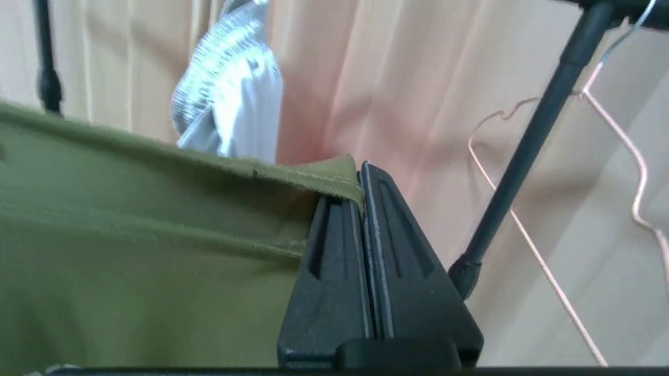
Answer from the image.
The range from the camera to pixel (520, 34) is 47 cm.
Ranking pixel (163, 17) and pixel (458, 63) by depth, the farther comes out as pixel (163, 17).
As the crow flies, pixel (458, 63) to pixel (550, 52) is 12 cm.
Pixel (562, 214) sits 54 cm from the camera.
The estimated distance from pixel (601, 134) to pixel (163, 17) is 78 cm.
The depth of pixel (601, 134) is 49 cm.
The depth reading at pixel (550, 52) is 47 cm.
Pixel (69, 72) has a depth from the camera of 75 cm.
